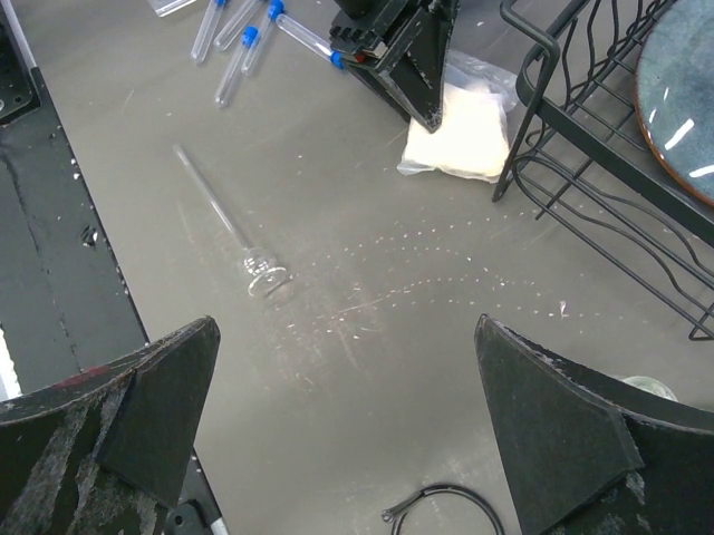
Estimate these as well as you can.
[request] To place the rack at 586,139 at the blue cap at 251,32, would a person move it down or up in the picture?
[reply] Up.
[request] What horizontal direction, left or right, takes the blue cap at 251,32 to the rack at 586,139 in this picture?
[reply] Right.
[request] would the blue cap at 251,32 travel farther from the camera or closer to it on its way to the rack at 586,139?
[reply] Closer.
